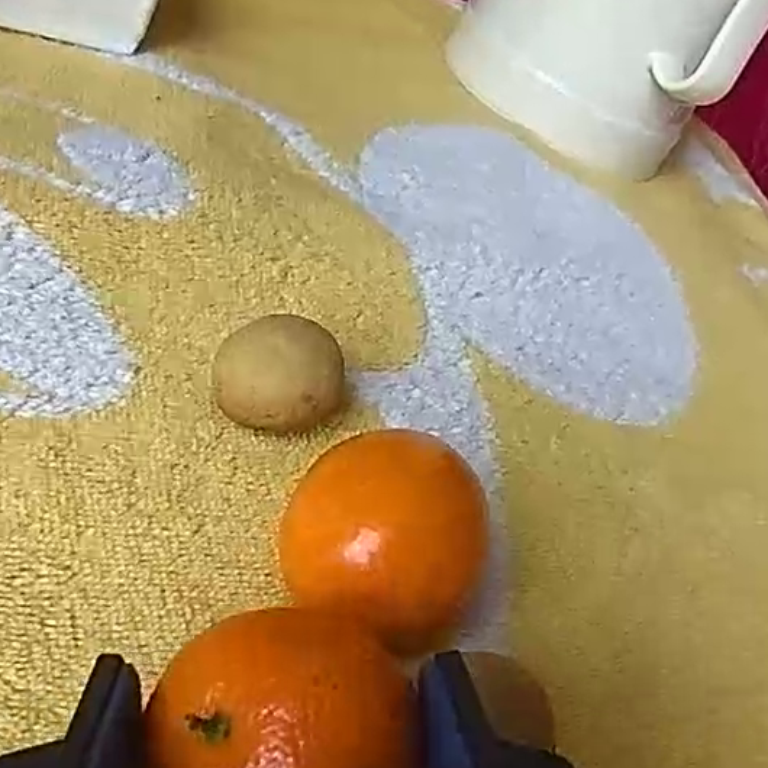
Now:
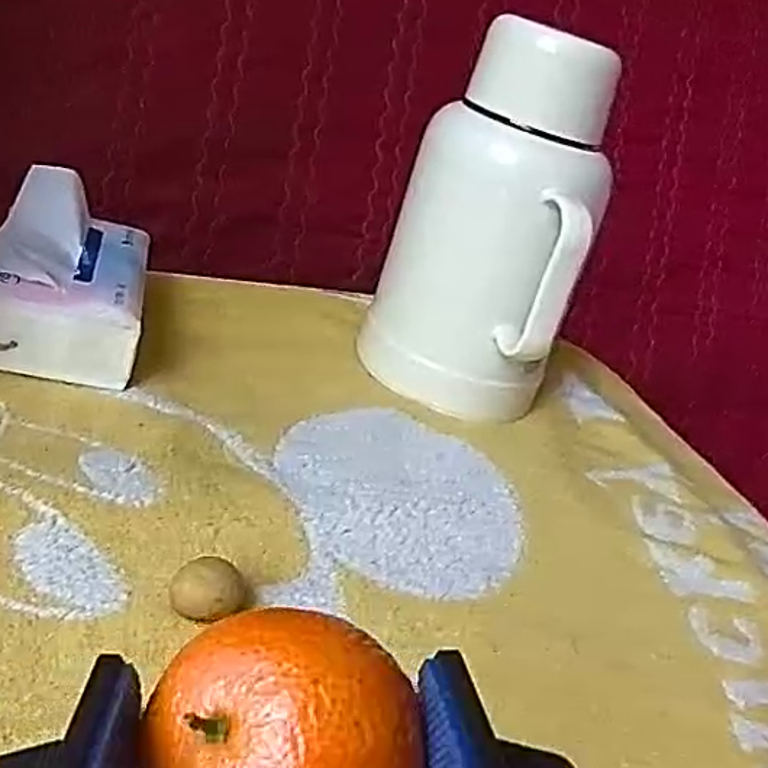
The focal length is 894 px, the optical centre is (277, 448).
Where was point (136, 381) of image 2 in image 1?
[153, 45]
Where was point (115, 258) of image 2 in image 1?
out of view
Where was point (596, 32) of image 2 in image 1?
out of view
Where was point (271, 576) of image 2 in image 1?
[372, 355]
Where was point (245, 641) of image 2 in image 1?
moved
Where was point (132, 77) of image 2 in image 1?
out of view
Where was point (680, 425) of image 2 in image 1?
hidden
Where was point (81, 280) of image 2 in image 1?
out of view
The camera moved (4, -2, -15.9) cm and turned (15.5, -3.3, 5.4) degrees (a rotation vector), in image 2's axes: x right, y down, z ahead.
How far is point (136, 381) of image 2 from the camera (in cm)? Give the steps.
In image 1: (153, 45)
Lens distortion: too large to triangulate
Depth by eye ≈ 49.3 cm
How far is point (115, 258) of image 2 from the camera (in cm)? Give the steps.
In image 1: out of view, so can't triangulate
Depth by eye ≈ 50.6 cm
